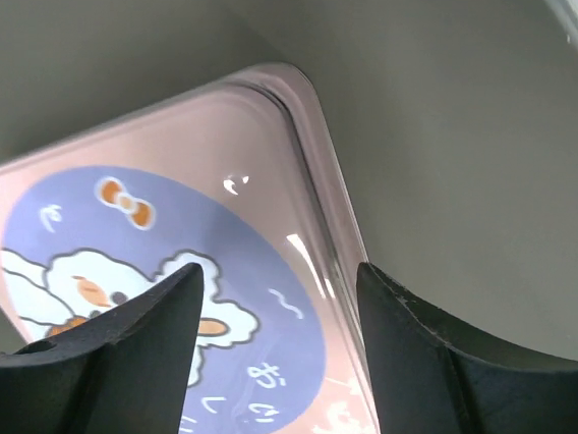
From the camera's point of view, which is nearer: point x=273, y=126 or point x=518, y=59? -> point x=273, y=126
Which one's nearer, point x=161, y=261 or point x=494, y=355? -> point x=494, y=355
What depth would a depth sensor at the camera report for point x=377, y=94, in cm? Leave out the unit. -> 18.8
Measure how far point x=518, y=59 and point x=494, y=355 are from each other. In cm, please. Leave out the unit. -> 15.3
